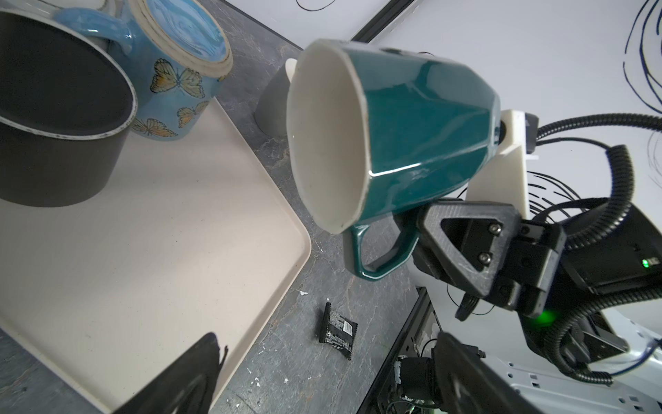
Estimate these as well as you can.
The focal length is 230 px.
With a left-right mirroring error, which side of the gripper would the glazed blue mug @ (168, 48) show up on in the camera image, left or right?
right
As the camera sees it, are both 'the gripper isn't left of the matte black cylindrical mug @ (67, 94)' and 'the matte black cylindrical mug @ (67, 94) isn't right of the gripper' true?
yes
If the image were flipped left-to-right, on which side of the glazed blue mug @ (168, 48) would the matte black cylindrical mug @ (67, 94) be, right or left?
right
